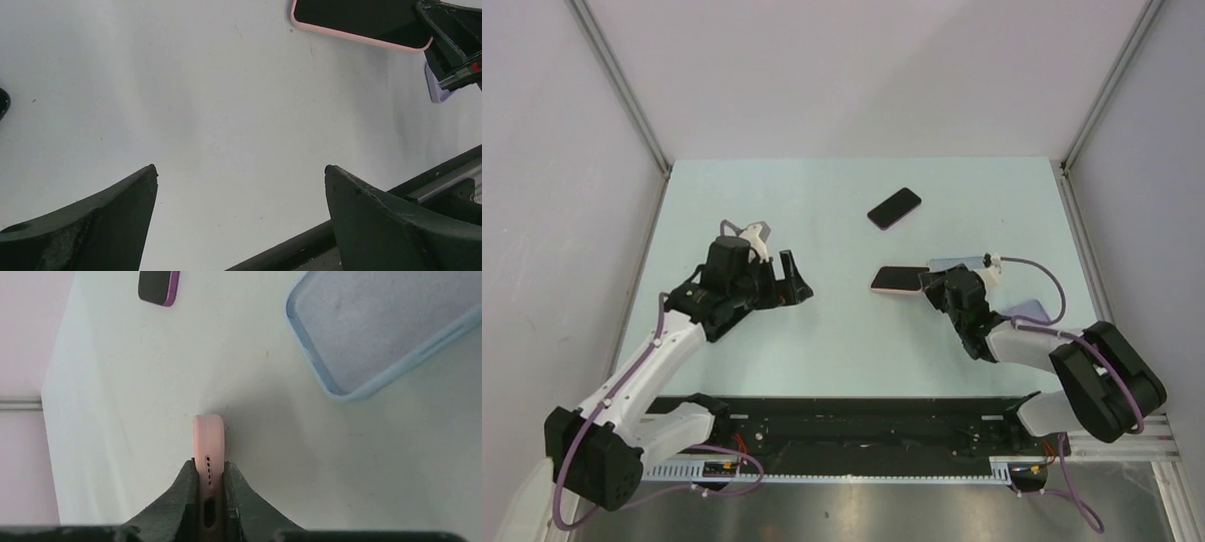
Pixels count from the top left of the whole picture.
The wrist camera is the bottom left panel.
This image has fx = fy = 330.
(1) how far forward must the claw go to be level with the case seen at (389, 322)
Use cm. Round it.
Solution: ~5 cm
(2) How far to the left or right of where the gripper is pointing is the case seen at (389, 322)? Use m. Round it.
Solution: right by 0.08 m
